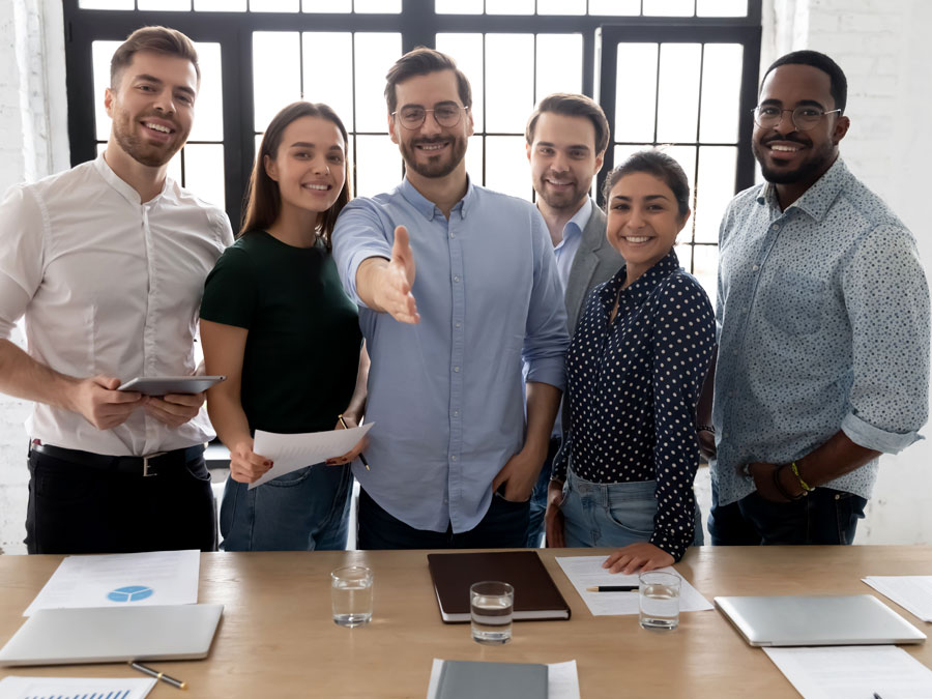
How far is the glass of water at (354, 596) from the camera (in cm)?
136.7
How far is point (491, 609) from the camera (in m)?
1.307
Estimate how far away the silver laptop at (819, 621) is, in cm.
136.7
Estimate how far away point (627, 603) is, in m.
1.520
